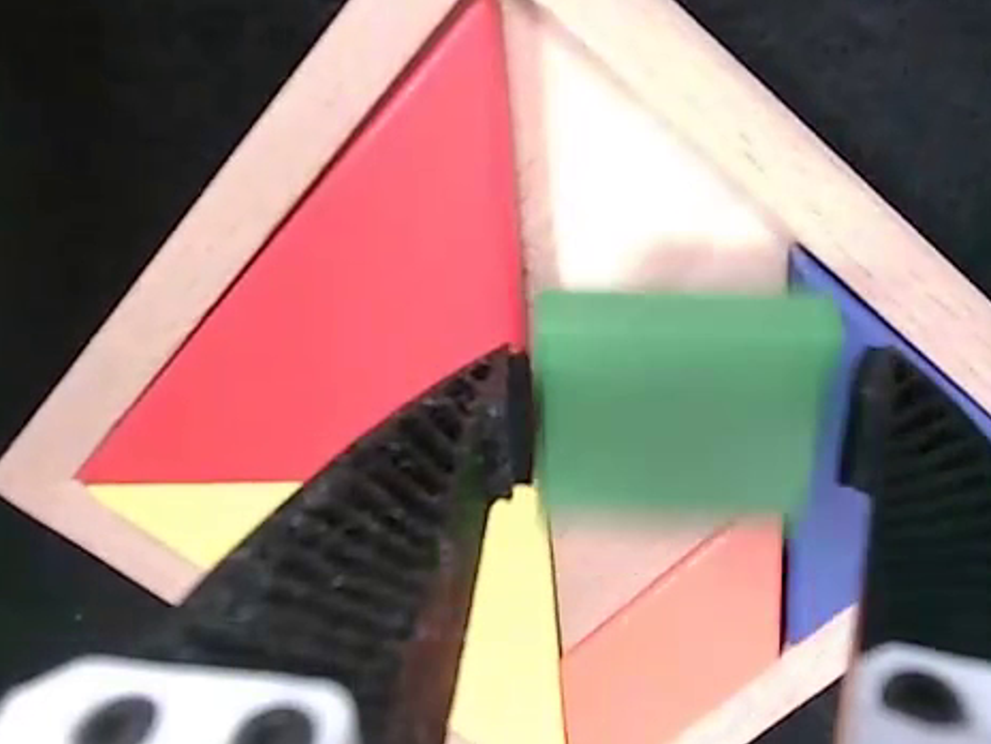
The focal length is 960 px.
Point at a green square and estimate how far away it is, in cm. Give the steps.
Position in the image: (680, 398)
Opposite edges: (542, 400), (823, 405)
Size in pixels = √((823 − 542)² + (405 − 400)²) = 281 px
Actual size ≈ 3.8 cm
Distance from the camera = focal length × actual size / size in pixels = 960 × 3.8 / 281 = 13.0 cm
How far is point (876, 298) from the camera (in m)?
0.14
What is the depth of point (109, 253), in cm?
13.8
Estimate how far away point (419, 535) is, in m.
0.10
